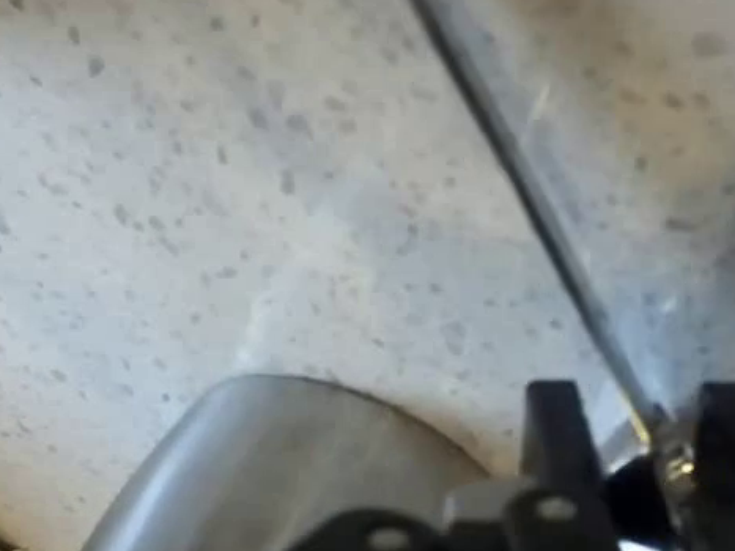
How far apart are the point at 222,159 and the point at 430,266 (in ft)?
0.121

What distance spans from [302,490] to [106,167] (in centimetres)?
6.7

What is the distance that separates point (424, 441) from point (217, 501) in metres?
0.039

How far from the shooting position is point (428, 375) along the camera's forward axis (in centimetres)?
20.5

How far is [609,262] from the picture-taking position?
166 millimetres

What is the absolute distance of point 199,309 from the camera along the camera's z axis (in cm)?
21.9

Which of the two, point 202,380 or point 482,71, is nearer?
point 482,71

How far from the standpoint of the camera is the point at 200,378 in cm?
23.7

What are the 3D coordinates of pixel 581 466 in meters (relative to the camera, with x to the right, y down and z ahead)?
(0.026, 0.023, 0.138)

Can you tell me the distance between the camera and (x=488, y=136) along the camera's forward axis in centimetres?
15.8

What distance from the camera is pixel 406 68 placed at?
15.5cm

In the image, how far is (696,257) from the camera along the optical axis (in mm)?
159

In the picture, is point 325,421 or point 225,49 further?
point 325,421

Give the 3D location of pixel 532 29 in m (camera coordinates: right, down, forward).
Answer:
(0.020, -0.030, 0.143)

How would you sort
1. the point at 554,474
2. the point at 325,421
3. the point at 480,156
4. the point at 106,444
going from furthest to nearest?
the point at 106,444, the point at 325,421, the point at 480,156, the point at 554,474

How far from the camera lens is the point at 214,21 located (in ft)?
0.536

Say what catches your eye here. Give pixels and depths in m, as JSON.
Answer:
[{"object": "steel tumbler", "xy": [258, 477], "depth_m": 0.212}, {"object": "silver ladle", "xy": [493, 115], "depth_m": 0.155}]
